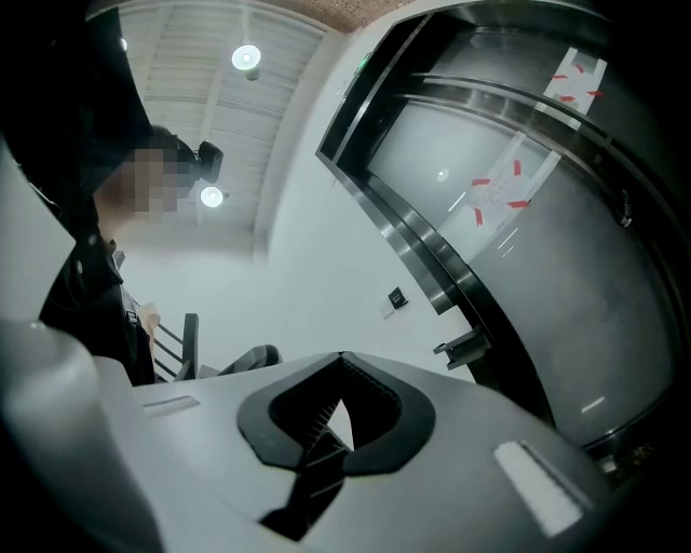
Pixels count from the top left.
the point at (371, 241) depth (from camera) = 1.0 meters
farther of the point at (316, 333) and the point at (218, 254) = the point at (218, 254)
the point at (316, 333) to the point at (228, 261) dist = 3.8 meters
extra camera distance the point at (228, 261) compared to the point at (385, 248) = 3.0 meters
the point at (273, 229) to the point at (213, 359) straight line = 3.1 meters
